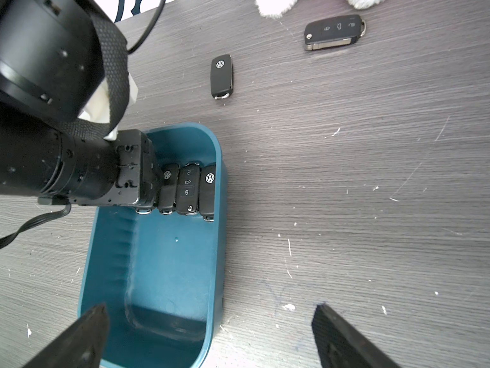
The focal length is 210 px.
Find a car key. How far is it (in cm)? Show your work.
Position in the image: (339, 31)
Endpoints: (332, 17), (336, 46)
Apparent size = √((336 - 332)² + (46 - 17)²) = 29 px
Actual size ≈ 3.6 cm
Distance = focal length · actual size / apparent size = 210 · 3.6 / 29 = 26.1 cm
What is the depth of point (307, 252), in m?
0.23
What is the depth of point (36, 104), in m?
0.10
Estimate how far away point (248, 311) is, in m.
0.24
